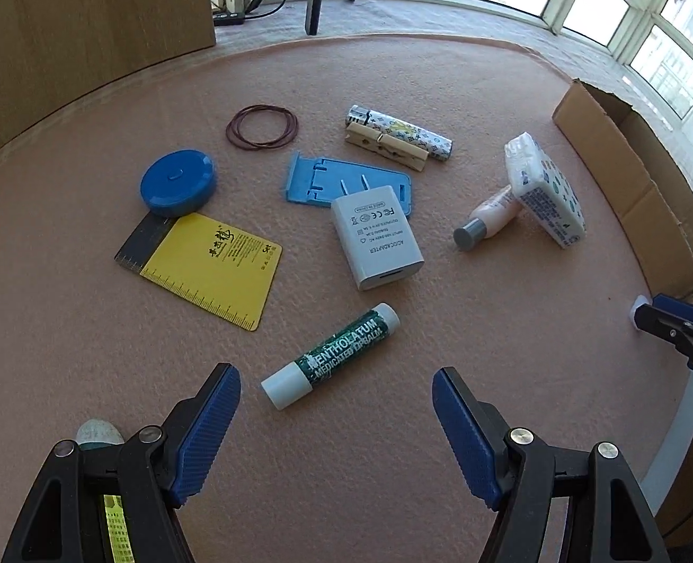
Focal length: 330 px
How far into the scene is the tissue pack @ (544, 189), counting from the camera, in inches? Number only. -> 6.6
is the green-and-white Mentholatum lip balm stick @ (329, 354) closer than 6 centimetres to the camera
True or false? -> false
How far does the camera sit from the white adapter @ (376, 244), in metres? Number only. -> 0.159
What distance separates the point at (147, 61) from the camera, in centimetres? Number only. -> 24.6
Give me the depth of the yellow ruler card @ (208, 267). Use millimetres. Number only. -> 165
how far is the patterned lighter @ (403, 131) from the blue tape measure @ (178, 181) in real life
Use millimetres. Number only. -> 160
